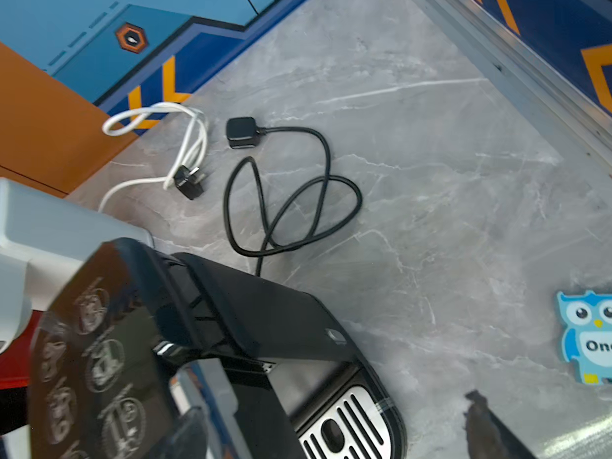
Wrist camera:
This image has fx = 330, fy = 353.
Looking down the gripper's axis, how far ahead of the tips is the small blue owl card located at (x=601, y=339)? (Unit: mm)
Estimated 148 mm.
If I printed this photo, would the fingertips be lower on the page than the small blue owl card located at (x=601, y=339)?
Yes.
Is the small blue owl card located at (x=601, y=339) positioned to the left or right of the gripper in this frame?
Hmm, right.
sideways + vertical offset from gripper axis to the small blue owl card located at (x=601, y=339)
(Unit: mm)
Shift 215 mm right and 106 mm down.
